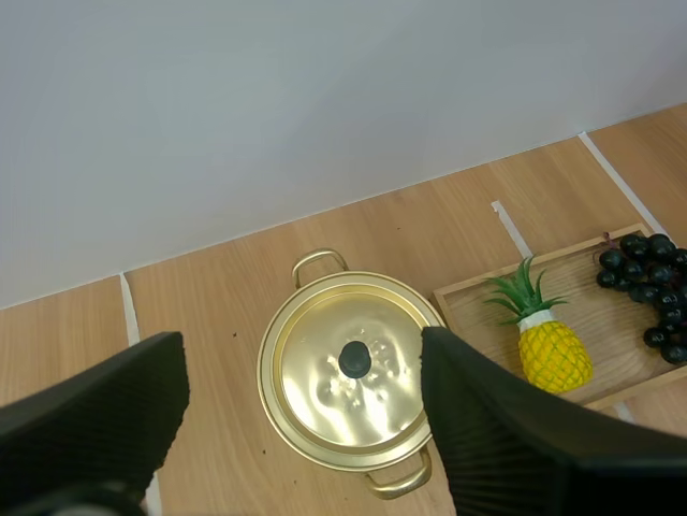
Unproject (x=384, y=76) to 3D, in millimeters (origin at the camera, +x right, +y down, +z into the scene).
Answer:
(30, -158, 366)

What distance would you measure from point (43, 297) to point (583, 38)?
0.645 metres

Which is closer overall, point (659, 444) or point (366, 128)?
point (659, 444)

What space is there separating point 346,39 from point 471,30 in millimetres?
114

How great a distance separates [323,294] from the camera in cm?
39.4

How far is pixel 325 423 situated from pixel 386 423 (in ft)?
0.165

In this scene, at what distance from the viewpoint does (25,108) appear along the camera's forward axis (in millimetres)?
279

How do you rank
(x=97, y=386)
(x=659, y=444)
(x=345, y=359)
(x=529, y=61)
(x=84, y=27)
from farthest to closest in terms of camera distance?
(x=529, y=61), (x=345, y=359), (x=84, y=27), (x=97, y=386), (x=659, y=444)

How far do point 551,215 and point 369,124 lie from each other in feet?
0.859

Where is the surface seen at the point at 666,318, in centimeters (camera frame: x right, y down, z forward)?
(31.4, 6.2, 41.2)

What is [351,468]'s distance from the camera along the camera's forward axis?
0.325 metres

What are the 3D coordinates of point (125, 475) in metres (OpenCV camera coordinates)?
(-0.049, 0.047, 0.089)

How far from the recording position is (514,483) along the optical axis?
0.218ft

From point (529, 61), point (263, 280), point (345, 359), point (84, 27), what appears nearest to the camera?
point (84, 27)

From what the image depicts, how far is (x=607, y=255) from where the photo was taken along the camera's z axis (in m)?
0.435

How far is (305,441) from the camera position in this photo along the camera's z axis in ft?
1.110

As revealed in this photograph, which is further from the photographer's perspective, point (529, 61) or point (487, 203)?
point (487, 203)

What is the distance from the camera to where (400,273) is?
483 millimetres

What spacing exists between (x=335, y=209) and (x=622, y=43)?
359 millimetres

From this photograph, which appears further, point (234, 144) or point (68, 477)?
point (234, 144)

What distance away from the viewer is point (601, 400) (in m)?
0.392

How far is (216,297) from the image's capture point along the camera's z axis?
47.4 centimetres

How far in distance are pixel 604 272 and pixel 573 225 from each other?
0.290 ft
